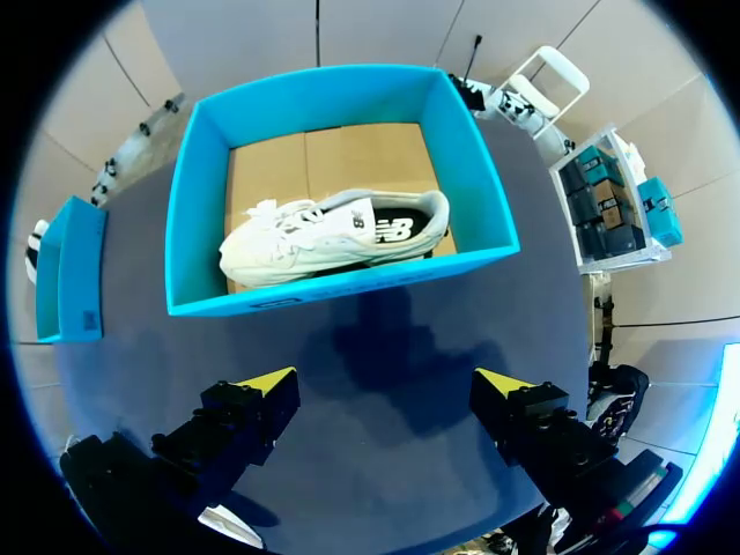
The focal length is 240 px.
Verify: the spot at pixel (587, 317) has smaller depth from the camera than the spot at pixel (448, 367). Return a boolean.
false
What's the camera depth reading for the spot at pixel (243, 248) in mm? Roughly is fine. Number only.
252
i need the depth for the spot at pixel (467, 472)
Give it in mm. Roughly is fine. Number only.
330
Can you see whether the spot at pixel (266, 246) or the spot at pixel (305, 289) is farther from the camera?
spot at pixel (266, 246)
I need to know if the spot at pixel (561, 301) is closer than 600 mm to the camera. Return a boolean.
true
